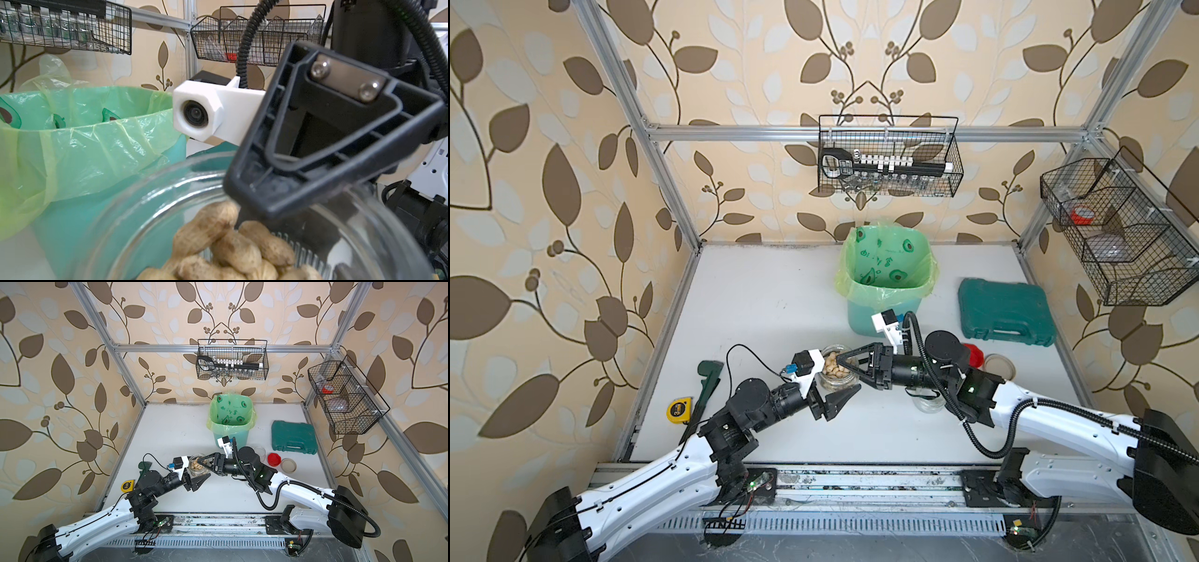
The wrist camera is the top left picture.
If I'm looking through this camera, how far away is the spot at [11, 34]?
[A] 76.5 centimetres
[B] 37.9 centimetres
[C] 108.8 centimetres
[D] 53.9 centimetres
B

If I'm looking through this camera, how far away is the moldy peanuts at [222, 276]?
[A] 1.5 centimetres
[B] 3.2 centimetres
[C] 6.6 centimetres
C

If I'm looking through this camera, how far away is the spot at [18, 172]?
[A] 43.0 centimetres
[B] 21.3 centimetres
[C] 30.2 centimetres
B

